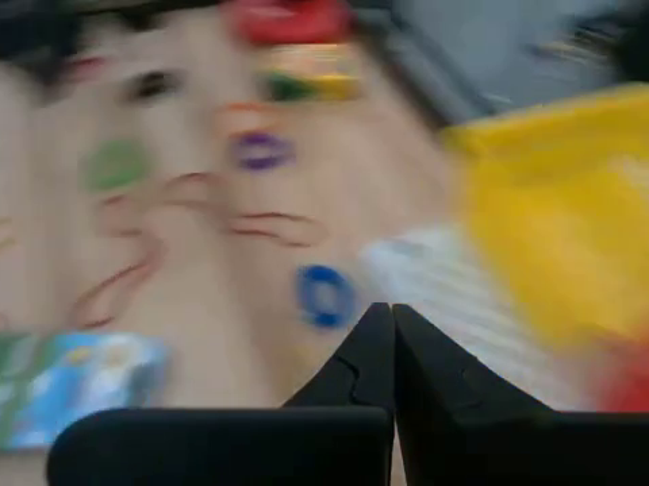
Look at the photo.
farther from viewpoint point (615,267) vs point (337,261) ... point (337,261)
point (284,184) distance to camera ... 0.437 m
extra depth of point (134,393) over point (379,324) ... 0.201 m
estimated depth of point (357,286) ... 0.375 m
